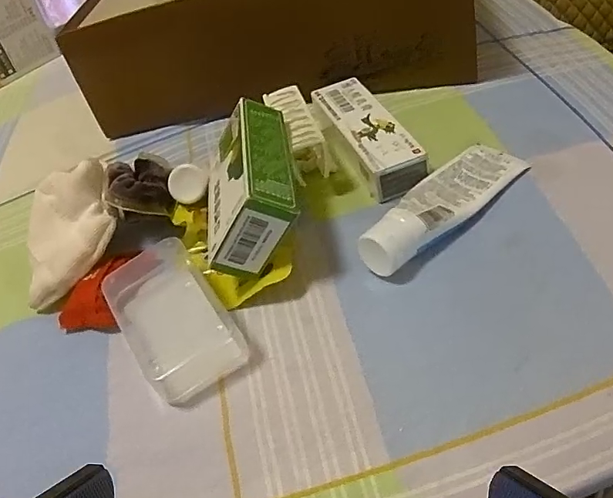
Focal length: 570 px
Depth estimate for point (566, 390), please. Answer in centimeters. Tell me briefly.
Along the camera's viewing axis, point (566, 390) is 26.3 cm out.
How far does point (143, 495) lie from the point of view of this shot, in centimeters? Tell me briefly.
From the lens, point (143, 495) is about 27.1 cm away.
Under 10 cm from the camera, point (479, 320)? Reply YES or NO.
NO.
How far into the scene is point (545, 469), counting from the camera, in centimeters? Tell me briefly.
Looking through the camera, point (545, 469) is about 23.9 cm away.
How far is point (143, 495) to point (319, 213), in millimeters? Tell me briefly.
In the real scene, point (143, 495) and point (319, 213) are separated by 212 mm, point to point.
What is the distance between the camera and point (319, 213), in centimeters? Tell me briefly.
The range from the camera to point (319, 213) is 38.9 cm.
